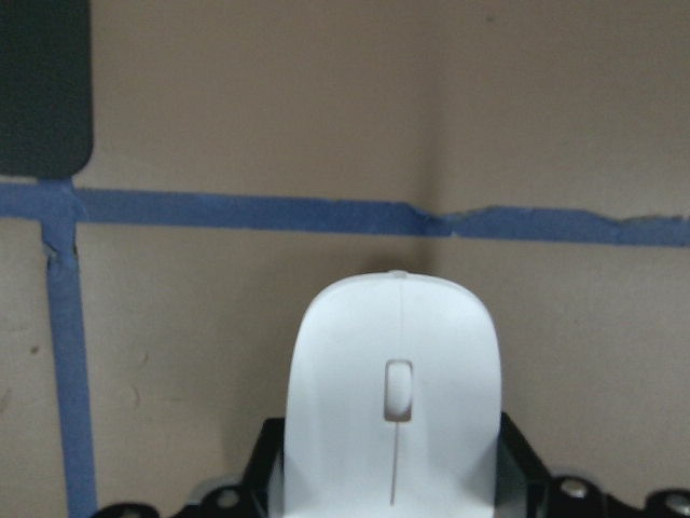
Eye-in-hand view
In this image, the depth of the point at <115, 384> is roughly 160 mm.
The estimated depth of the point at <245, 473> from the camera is 121 mm.
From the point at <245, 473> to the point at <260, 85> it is 102 mm.
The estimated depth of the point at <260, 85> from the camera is 140 mm.
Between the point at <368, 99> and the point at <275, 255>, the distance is 53 mm.
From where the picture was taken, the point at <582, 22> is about 138 mm away.
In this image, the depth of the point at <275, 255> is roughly 151 mm.
